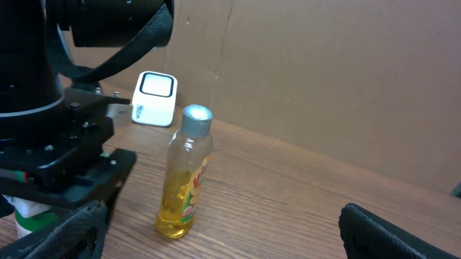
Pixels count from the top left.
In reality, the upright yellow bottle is 4.2 cm wide.
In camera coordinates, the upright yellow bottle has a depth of 24.7 cm.
